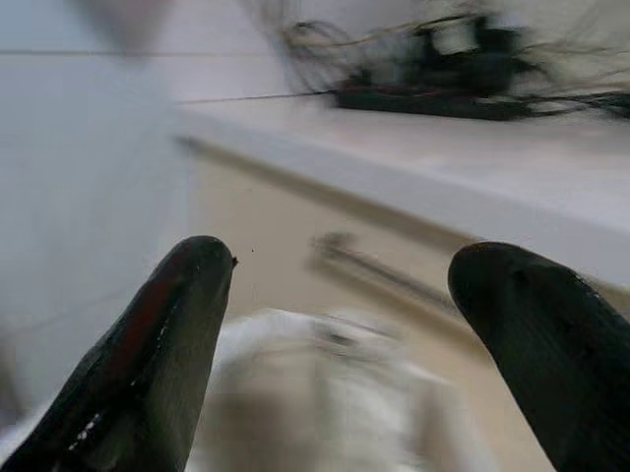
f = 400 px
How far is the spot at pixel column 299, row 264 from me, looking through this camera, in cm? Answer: 38.3
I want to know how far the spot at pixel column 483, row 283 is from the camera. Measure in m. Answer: 0.088
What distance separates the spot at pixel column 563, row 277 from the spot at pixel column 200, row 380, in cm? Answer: 7.2
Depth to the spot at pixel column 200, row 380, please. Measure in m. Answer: 0.081
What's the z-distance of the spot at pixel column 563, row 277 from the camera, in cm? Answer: 7.2
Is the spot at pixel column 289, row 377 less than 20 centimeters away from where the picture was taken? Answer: No
